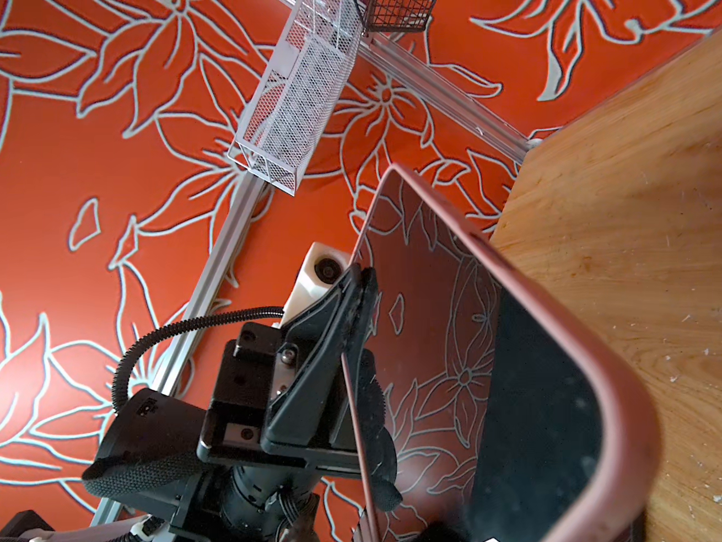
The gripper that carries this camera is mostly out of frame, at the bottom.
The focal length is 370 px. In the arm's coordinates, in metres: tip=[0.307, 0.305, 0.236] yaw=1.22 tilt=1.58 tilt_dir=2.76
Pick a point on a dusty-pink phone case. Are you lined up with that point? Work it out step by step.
Dusty-pink phone case: at (628, 436)
Going straight down, the gripper lands at: (396, 532)
Gap right in the picture ≈ 0.060 m
Gap up in the picture ≈ -0.028 m, ignoring height (the point only appears above the landing spot because of the viewpoint)
Picture right, in the arm's axes = (cos(yaw), sin(yaw)) = (cos(1.22), sin(1.22)) = (0.344, 0.939)
Picture up, in the arm's axes = (-sin(yaw), cos(yaw)) = (-0.939, 0.344)
Move = gap right * picture right + gap up * picture up = 0.060 * (0.344, 0.939) + (-0.028) * (-0.939, 0.344) = (0.047, 0.047) m
Goal = tip + move = (0.307, 0.305) + (0.047, 0.047) = (0.354, 0.352) m
Distance to move = sqrt(0.047^2 + 0.047^2) = 0.066 m
Lined up (within 0.02 m)? 0.066 >= 0.02, so no
